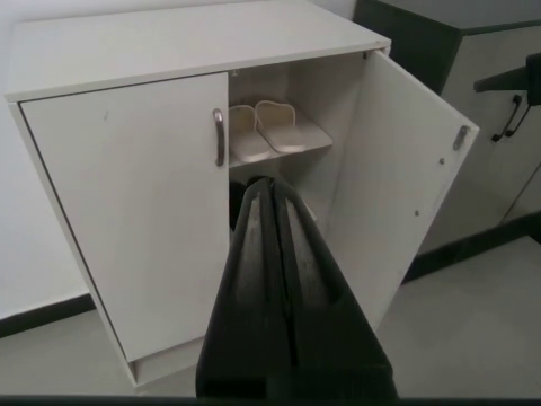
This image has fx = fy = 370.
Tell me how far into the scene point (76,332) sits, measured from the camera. around 38.1 inches
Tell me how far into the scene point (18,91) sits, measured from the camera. around 15.4 inches
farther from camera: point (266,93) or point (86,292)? point (86,292)
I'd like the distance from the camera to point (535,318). around 52.4 inches
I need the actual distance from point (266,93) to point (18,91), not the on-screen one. around 21.3 inches
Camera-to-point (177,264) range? around 26.9 inches
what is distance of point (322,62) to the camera around 29.0 inches
